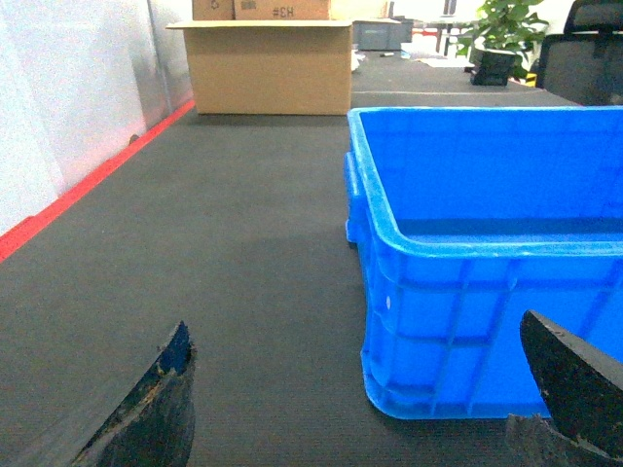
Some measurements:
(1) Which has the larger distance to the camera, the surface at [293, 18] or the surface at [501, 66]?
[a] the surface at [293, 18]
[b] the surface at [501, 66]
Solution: b
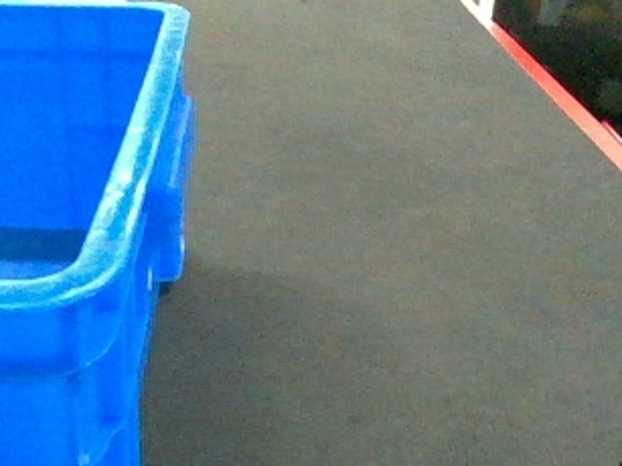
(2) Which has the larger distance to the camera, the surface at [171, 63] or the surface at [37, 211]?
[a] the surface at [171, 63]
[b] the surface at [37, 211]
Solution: b
